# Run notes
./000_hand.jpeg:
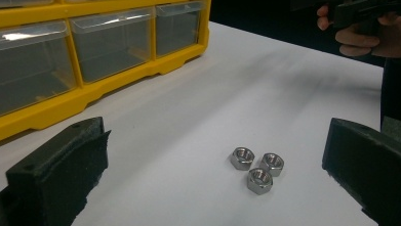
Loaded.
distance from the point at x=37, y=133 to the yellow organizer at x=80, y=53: 99 millimetres.
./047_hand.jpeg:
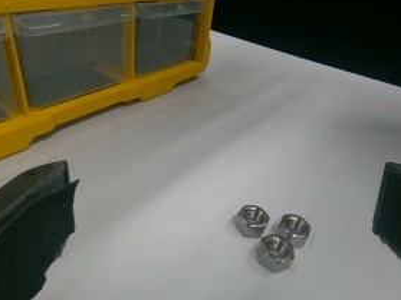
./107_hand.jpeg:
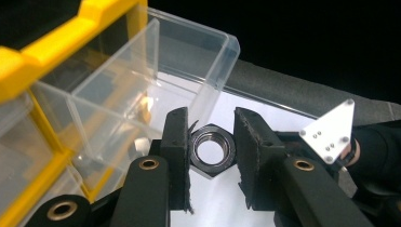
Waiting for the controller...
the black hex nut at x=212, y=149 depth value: 465 millimetres.
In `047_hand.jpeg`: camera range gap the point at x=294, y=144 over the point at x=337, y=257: 116 millimetres.
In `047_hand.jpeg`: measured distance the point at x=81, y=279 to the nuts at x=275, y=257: 118 millimetres.
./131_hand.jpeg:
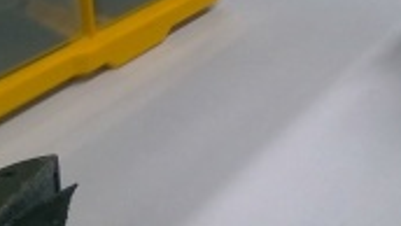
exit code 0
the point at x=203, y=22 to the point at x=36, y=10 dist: 149 millimetres.
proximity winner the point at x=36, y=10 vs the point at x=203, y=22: The point at x=36, y=10.
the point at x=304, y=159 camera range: 286 millimetres.
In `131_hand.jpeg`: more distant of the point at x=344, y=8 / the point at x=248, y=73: The point at x=344, y=8.
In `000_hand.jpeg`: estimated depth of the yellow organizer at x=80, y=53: 250 millimetres.
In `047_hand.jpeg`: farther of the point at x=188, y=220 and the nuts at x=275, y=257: The point at x=188, y=220.
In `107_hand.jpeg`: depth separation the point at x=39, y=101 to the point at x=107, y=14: 26 millimetres.
